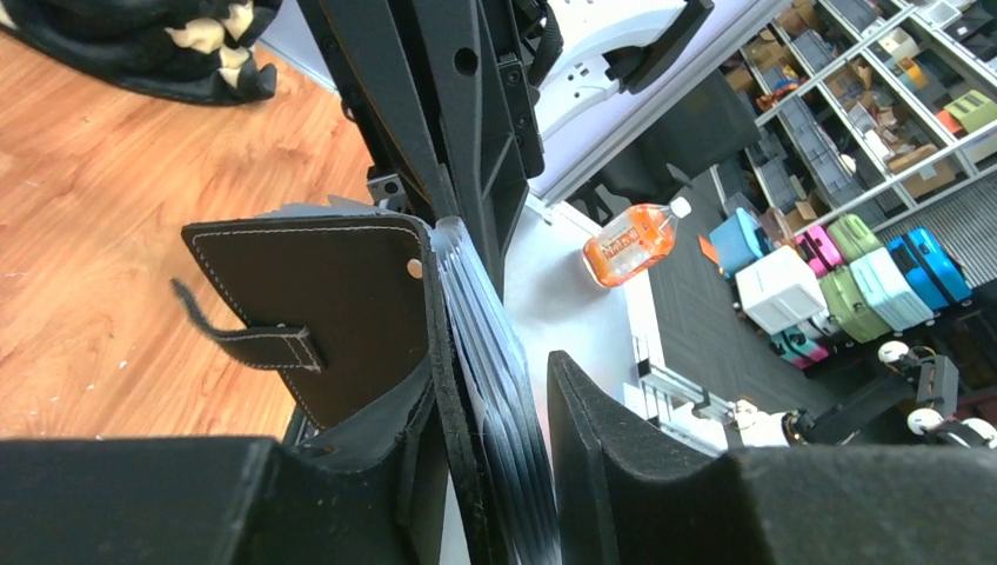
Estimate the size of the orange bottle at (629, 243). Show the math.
True size ≈ 20.5 cm
Edges: (589, 271), (688, 204)
Size in the image = √((688 - 589)² + (271 - 204)²) = 120 px
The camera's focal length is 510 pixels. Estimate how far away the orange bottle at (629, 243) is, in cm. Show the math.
Distance = focal length × true size / size in the image = 510 × 20.5 / 120 = 87.1 cm
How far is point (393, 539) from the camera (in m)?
0.06
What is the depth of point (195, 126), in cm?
55.5
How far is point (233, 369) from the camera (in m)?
0.45
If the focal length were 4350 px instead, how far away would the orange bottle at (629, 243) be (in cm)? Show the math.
Distance = focal length × true size / size in the image = 4350 × 20.5 / 120 = 743.1 cm
